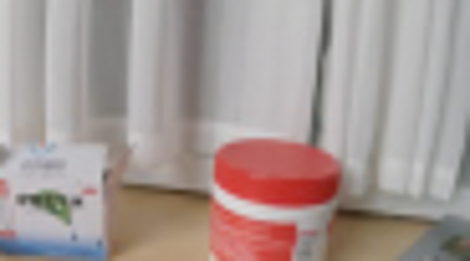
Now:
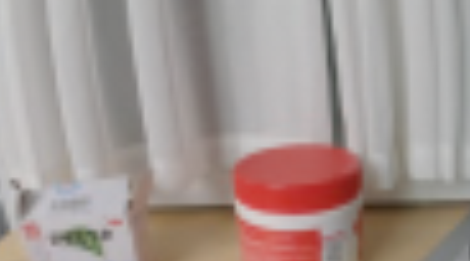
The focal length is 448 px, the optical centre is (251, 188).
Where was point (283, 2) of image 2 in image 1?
[284, 0]
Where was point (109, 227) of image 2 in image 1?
[81, 195]
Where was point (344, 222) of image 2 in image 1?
[319, 221]
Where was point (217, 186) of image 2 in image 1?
[186, 170]
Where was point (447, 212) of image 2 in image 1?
[407, 226]
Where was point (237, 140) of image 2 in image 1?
[214, 127]
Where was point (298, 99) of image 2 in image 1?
[282, 96]
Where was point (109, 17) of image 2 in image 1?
out of view
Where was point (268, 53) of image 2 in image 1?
[260, 46]
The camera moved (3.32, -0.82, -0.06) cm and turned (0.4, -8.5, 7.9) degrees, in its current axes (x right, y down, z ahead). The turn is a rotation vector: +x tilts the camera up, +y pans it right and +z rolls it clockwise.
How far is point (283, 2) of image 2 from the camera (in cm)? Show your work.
Match in image 1: (284, 0)
Lens distortion: too large to triangulate
Depth: about 36.9 cm
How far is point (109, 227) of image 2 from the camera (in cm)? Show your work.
Match in image 1: (81, 195)
Lens distortion: too large to triangulate
Depth: about 33.6 cm
